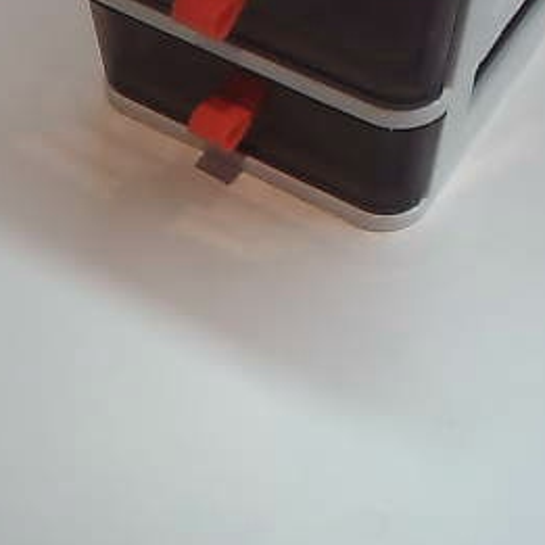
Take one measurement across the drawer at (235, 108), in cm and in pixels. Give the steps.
Actual span ≈ 12.3 cm
Edges: (105, 64), (431, 175)
Apparent span = √((431 - 105)² + (175 - 64)²) = 344 px
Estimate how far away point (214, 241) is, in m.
0.321
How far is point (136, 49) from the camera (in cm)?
31.9
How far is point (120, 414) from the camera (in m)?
0.288
